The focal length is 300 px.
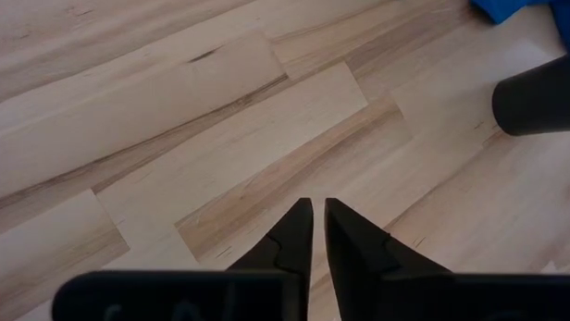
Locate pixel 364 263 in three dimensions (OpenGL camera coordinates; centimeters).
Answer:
(1.7, -2.2, -6.4)

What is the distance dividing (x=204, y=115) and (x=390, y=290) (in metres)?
0.185

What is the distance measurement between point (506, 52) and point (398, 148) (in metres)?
0.171

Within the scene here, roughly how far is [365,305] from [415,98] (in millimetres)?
239

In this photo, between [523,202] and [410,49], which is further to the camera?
[523,202]

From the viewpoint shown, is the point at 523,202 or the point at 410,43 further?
the point at 523,202

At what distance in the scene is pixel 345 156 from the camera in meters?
0.242

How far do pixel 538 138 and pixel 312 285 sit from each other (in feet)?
0.929

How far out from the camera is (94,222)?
0.191 metres

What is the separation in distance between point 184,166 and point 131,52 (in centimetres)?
8.3

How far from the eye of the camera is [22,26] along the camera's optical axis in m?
0.185

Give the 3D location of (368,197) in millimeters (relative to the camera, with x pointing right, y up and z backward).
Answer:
(69, -31, -246)

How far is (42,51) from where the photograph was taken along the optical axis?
0.187 meters

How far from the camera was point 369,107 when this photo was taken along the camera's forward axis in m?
0.250

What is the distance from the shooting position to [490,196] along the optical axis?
0.931 ft

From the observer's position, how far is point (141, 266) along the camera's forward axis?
7.75 inches

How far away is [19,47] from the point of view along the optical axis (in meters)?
0.184

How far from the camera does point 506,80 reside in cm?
28.4

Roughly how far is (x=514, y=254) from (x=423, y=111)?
6.94 inches

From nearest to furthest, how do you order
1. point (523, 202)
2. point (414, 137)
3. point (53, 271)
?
1. point (53, 271)
2. point (414, 137)
3. point (523, 202)

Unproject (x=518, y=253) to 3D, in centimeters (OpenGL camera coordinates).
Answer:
(23.6, -9.4, -29.3)

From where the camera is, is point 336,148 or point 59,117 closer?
point 59,117

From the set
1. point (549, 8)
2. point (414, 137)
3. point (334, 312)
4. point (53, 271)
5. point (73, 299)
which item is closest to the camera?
point (73, 299)
